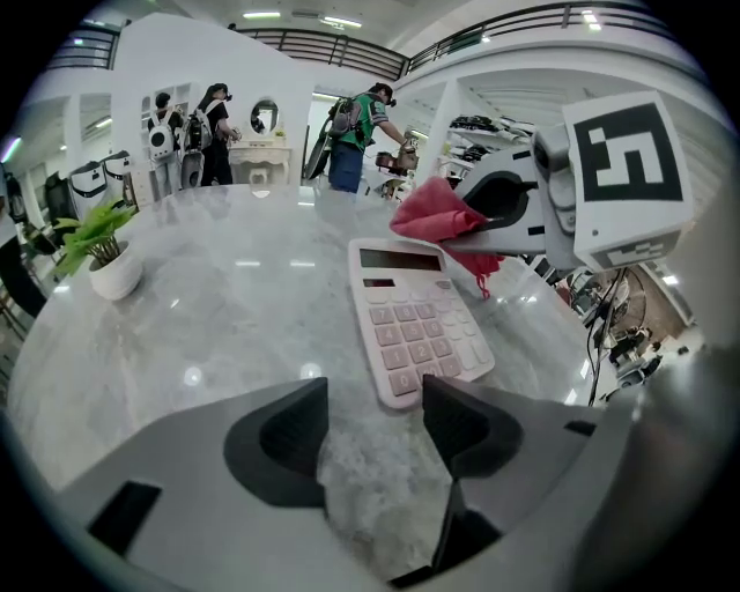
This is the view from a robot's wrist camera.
Between the pink calculator @ [415, 318] and point [243, 177], what's closest to the camera?
Options: point [243, 177] | the pink calculator @ [415, 318]
Answer: the pink calculator @ [415, 318]
From this vantage point, how far off is point [379, 354]?
Options: 114 mm | 176 mm
Answer: 114 mm
Which is further into the scene, point [241, 261] or point [391, 347]?
Options: point [241, 261] | point [391, 347]
Answer: point [241, 261]
From this vantage point, how far off is point [434, 353]?
Options: 125 mm | 73 mm
Answer: 125 mm
Could you figure out which of point [416, 389] and point [464, 185] is farther away?
Options: point [464, 185] | point [416, 389]
Answer: point [464, 185]
Kindly provide the distance between point [391, 347] and the pink calculator @ [415, 318].
Options: 163 mm | 59 mm | 35 mm | 98 mm
Answer: 35 mm
